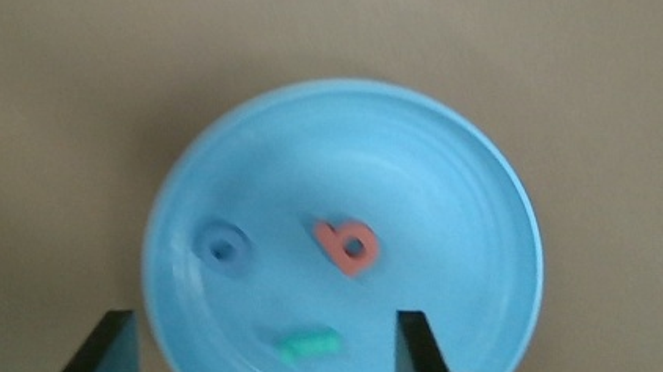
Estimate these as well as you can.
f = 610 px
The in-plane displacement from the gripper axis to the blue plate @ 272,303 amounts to 0.006 m to the left and 0.058 m down.
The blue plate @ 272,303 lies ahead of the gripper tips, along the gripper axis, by 0.158 m.
